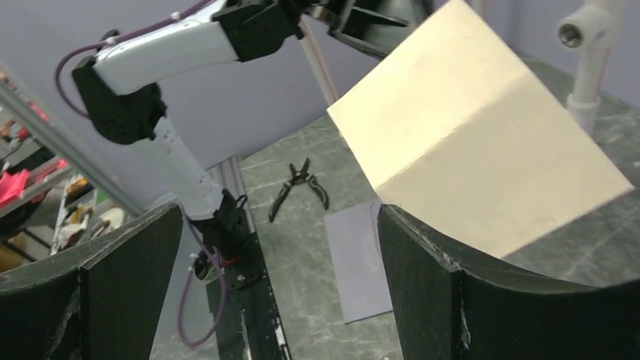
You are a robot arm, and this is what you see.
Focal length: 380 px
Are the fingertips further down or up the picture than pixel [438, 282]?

up

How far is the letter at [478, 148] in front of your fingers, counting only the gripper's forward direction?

2.5 in

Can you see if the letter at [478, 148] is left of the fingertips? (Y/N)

N

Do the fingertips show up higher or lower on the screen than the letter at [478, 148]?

lower

